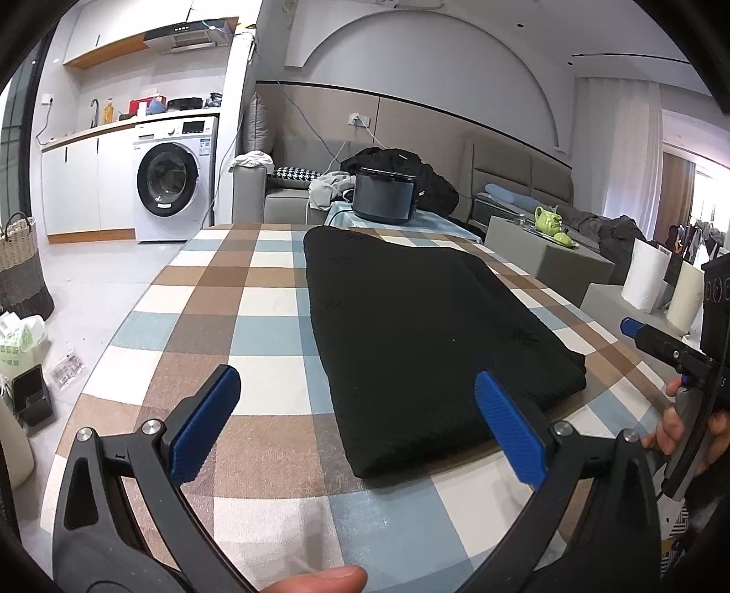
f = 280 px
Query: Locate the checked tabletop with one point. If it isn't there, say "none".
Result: (254,309)
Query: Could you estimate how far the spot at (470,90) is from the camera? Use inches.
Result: 91.8
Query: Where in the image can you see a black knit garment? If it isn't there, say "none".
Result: (424,337)
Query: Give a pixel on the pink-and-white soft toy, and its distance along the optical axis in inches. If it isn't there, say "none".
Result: none
